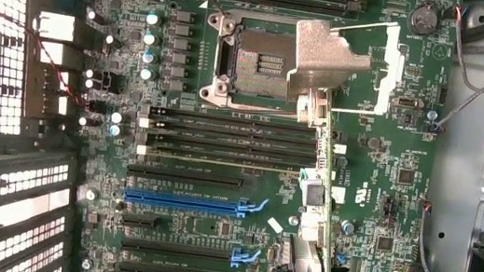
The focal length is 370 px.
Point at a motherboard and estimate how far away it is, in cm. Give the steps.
Position in the image: (257, 137)
Opposite edges: (79, 136), (435, 136)
Apparent size = 435 - 79 = 356 px
True size ~ 28.7 cm
Distance from the camera = focal length * true size / apparent size = 370 * 28.7 / 356 = 29.8 cm
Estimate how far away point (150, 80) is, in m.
0.28
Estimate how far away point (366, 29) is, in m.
0.29
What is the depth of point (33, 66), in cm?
25.5
